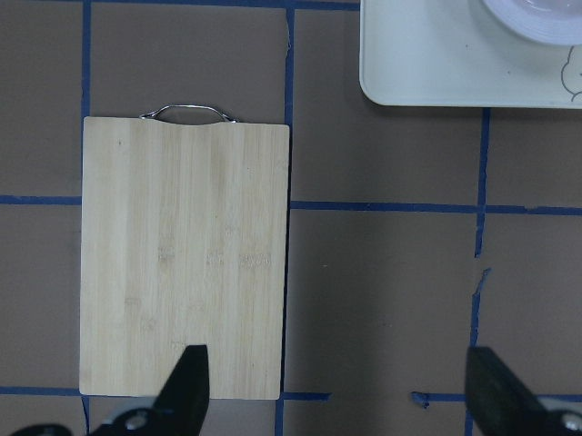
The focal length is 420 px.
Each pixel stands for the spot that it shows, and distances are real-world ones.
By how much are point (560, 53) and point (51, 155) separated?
0.629 meters

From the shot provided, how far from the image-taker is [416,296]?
1.709ft

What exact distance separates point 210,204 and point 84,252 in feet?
0.529

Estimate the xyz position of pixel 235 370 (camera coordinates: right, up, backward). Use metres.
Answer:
(-0.071, -0.183, -0.514)

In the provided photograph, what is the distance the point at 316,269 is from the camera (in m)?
0.520

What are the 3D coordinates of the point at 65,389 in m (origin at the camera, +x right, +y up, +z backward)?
(-0.282, -0.210, -0.521)

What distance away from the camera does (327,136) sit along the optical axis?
1.679 feet

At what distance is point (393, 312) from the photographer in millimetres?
522

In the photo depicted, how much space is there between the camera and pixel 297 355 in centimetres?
52.5

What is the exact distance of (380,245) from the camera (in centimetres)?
51.8

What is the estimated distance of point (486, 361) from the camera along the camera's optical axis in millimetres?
134

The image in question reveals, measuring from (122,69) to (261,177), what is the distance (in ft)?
0.690

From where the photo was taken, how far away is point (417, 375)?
1.732 feet

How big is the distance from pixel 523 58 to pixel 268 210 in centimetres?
35.9

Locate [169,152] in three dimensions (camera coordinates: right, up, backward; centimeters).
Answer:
(-14.7, 8.0, -50.1)

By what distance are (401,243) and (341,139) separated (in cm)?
14.7

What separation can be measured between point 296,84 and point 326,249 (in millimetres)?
204

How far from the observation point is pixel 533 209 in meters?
0.517
